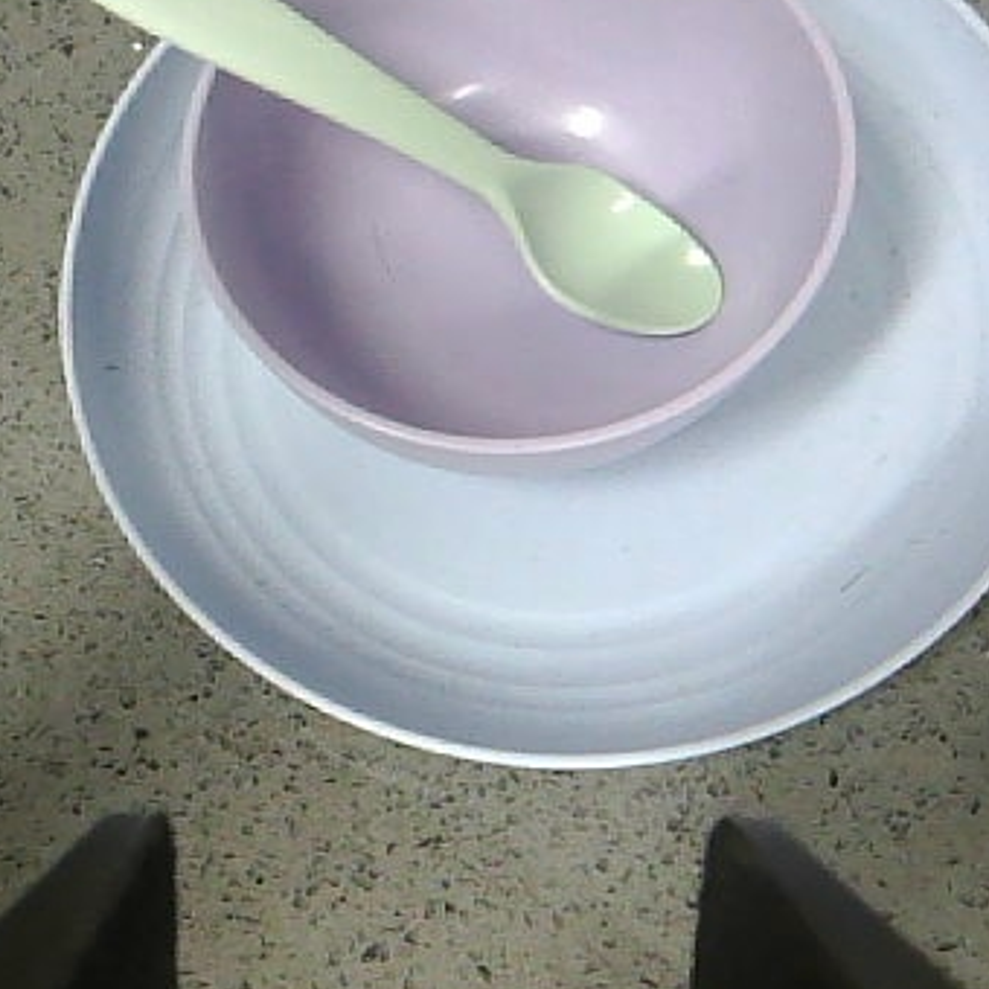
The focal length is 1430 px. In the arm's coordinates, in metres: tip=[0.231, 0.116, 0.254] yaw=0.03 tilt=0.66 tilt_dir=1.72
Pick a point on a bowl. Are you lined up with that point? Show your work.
Bowl: pixel (623, 42)
Going straight down, the gripper lands at: (501, 951)
Offset right in the picture ≈ 0.027 m
Offset up in the picture ≈ 0.201 m
Picture right, in the arm's axes = (cos(yaw), sin(yaw)) = (cos(0.03), sin(0.03)) = (1.000, 0.030)
Picture up, in the arm's axes = (-sin(yaw), cos(yaw)) = (-0.030, 1.000)
Move = offset right · picture right + offset up · picture up = 0.027 · (1.000, 0.030) + 0.201 · (-0.030, 1.000) = (0.021, 0.202) m
New position = tip + move = (0.231, 0.116) + (0.021, 0.202) = (0.252, 0.318) m
Distance to move = √(0.021² + 0.202²) = 0.203 m
Lined up (within 0.02 m)? 0.203 ≥ 0.02, so no
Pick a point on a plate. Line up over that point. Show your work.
Plate: pixel (693, 594)
Going straight down, the gripper lands at: (501, 951)
Offset right in the picture ≈ 0.041 m
Offset up in the picture ≈ 0.076 m
Picture right, in the arm's axes = (cos(yaw), sin(yaw)) = (cos(0.03), sin(0.03)) = (1.000, 0.030)
Picture up, in the arm's axes = (-sin(yaw), cos(yaw)) = (-0.030, 1.000)
Move = offset right · picture right + offset up · picture up = 0.041 · (1.000, 0.030) + 0.076 · (-0.030, 1.000) = (0.039, 0.077) m
New position = tip + move = (0.231, 0.116) + (0.039, 0.077) = (0.270, 0.193) m
Distance to move = √(0.039² + 0.077²) = 0.086 m
Lined up to begin with (within 0.02 m)? 0.086 ≥ 0.02, so no
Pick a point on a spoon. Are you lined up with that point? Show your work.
Spoon: pixel (609, 257)
Going straight down, the gripper lands at: (501, 951)
Offset right in the picture ≈ 0.024 m
Offset up in the picture ≈ 0.151 m
Picture right, in the arm's axes = (cos(yaw), sin(yaw)) = (cos(0.03), sin(0.03)) = (1.000, 0.030)
Picture up, in the arm's axes = (-sin(yaw), cos(yaw)) = (-0.030, 1.000)
Move = offset right · picture right + offset up · picture up = 0.024 · (1.000, 0.030) + 0.151 · (-0.030, 1.000) = (0.019, 0.152) m
New position = tip + move = (0.231, 0.116) + (0.019, 0.152) = (0.250, 0.268) m
Distance to move = √(0.019² + 0.152²) = 0.153 m
Lined up (within 0.02 m)? 0.153 ≥ 0.02, so no
